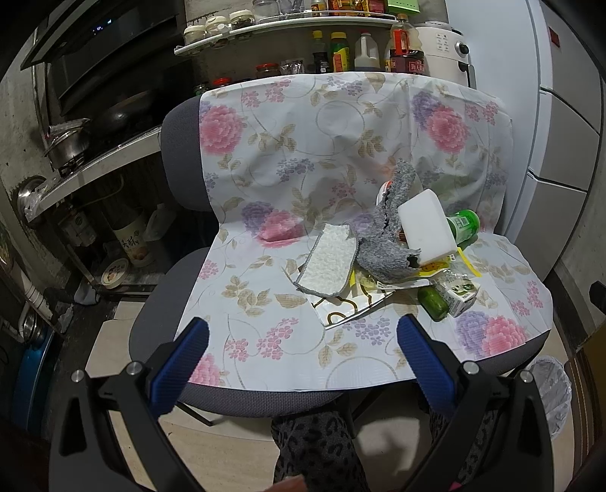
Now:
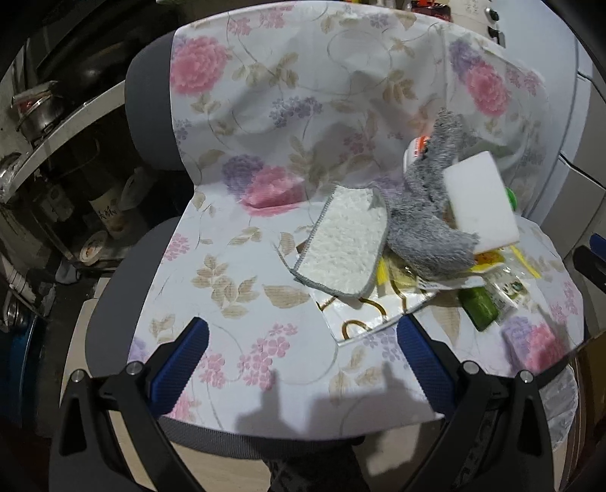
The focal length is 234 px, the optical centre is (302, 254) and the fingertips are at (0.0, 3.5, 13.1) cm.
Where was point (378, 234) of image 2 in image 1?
[350, 255]
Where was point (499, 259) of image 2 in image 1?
[444, 266]
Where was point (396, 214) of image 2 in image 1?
[364, 241]
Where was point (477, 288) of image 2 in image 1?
[426, 287]
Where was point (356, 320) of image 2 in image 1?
[337, 312]
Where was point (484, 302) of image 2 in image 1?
[434, 298]
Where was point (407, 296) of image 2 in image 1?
[372, 295]
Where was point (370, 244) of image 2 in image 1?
[346, 262]
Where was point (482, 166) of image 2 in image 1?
[425, 201]
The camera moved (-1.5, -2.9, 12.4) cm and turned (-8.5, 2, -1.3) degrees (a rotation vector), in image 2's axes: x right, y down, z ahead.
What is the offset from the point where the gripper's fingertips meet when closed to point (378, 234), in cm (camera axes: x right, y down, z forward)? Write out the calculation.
In image 1: (350, 255)
Lens distortion: small
With the camera's turn undone = (350, 255) rotated by (8.5, -2, 1.3) degrees = (342, 221)
Parallax in x = 342 - 378 = -36 px
Pixels from centre = 342 - 302 = 40 px
Depth = (focal length * move right - pixels from centre * move ahead) / parallax = (234 * (-1.5) - 40 * 12.4) / (-36) = (-351 - 496) / (-36) = -847 / (-36) = 23.5 cm
Right of the camera: about 7.9 cm
Down from the camera: about -2.1 cm
From the fingertips = (right, down, depth) - fingertips = (7.9, -2.1, 23.5) - (0.0, 3.5, 13.1) = (7.9, -5.6, 10.4) cm
Between the fingers? no
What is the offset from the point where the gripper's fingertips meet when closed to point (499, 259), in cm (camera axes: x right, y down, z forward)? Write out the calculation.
In image 1: (444, 266)
Lens distortion: too large to triangulate
Depth by eye: about 19.5 cm
Right of the camera: about 22.4 cm
Down from the camera: about 0.5 cm
From the fingertips = (right, down, depth) - fingertips = (22.4, 0.5, 19.5) - (0.0, 3.5, 13.1) = (22.4, -3.0, 6.4) cm
Between the fingers? no
